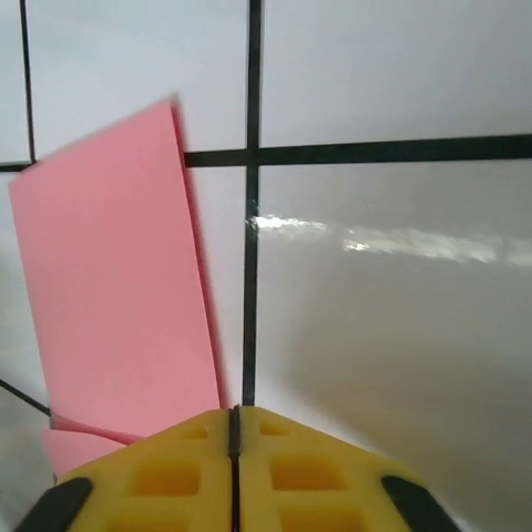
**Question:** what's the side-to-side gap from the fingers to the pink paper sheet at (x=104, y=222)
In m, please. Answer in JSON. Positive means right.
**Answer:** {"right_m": -0.041}

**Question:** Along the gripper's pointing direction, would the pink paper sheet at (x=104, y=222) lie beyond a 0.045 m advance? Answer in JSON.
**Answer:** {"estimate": true}

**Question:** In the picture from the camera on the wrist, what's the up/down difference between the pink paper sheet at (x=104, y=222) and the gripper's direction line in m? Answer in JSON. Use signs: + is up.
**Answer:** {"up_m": 0.024}

